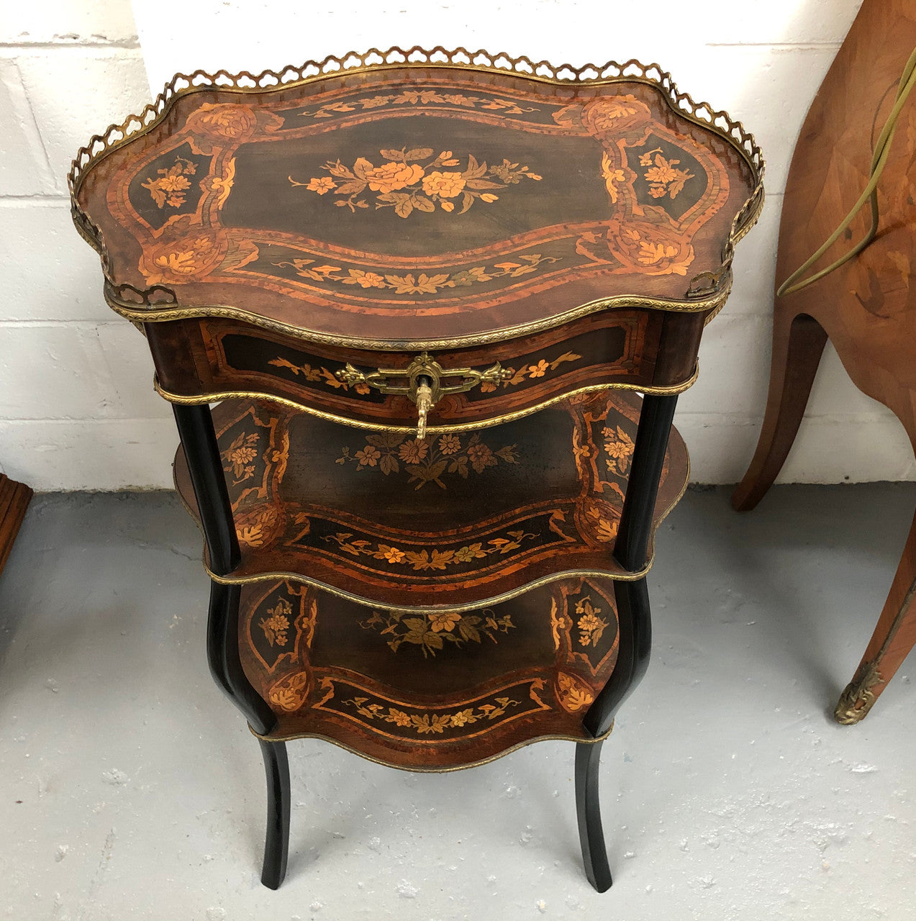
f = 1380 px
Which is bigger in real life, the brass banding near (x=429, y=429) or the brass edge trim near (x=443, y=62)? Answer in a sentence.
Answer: Out of the brass banding near (x=429, y=429) and the brass edge trim near (x=443, y=62), the one that is bigger in person is the brass edge trim.
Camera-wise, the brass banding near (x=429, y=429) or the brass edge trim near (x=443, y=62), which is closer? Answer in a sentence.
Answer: Comparing the brass banding near (x=429, y=429) and the brass edge trim near (x=443, y=62), the smaller distance from the camera belongs to the brass banding.
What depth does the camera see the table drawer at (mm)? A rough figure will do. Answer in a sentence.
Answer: Along the camera's viewing axis, the table drawer is 1001 millimetres out.
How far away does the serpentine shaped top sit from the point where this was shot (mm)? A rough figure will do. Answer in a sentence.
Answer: The z-distance from the camera to the serpentine shaped top is 1096 millimetres.
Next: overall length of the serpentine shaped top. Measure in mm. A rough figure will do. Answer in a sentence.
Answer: Measured end to end, the serpentine shaped top is approximately 545 millimetres.
